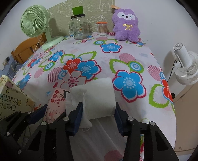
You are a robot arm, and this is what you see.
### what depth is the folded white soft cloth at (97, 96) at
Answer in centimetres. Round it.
The depth is 11 centimetres.

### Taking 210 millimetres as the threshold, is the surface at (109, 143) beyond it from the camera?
no

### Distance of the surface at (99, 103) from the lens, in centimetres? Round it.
Estimated at 10 centimetres.

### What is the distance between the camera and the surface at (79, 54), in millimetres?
I'd estimate 253 millimetres.

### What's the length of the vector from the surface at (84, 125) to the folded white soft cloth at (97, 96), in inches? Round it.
Somewhere around 2 inches.

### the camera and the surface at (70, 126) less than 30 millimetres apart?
no

